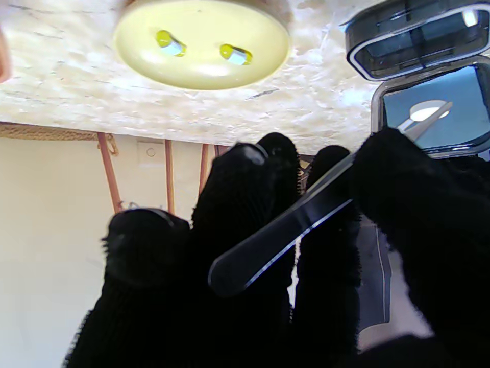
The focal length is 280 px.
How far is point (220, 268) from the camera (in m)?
0.074
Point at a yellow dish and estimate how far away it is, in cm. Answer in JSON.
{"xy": [197, 44], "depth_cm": 17.7}
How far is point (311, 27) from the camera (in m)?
0.173
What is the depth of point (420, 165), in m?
0.066
